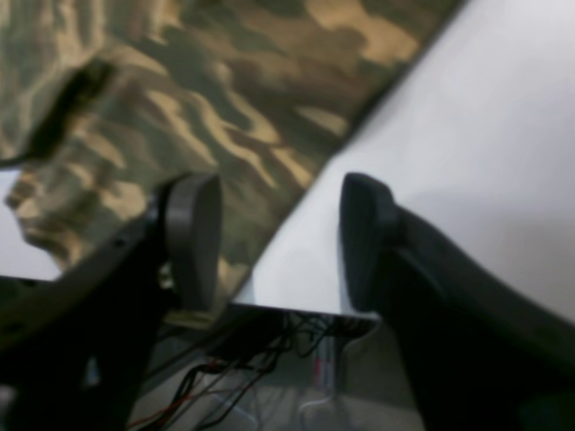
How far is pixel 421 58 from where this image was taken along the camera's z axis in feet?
0.41

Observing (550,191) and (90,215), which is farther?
(90,215)

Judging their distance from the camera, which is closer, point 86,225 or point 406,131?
point 406,131

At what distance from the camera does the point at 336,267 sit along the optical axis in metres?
0.14

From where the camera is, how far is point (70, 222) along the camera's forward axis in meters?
0.21

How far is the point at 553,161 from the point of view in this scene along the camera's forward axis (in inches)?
4.27

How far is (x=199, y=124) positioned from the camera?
0.549ft

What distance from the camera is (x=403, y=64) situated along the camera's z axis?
0.13 metres

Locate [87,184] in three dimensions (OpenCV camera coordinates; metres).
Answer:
(-0.129, -0.020, 0.207)

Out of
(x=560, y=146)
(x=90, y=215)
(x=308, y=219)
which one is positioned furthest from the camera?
(x=90, y=215)

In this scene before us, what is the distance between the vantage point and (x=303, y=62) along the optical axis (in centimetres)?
14.0

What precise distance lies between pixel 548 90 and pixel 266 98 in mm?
103

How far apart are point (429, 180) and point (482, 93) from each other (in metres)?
0.03

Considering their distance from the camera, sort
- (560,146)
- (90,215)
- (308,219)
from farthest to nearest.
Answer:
(90,215)
(308,219)
(560,146)

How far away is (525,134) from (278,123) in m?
0.09

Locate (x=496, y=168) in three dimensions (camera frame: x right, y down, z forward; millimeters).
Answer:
(71, -16, 113)

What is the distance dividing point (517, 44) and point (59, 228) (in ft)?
0.87

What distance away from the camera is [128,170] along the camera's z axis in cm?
19.5

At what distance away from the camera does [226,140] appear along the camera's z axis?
0.529ft

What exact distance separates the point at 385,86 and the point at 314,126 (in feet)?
0.10

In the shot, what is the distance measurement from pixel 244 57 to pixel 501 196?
4.76 inches

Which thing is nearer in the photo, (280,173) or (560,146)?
(560,146)

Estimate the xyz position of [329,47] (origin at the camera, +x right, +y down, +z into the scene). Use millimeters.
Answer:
(17, -69, 136)
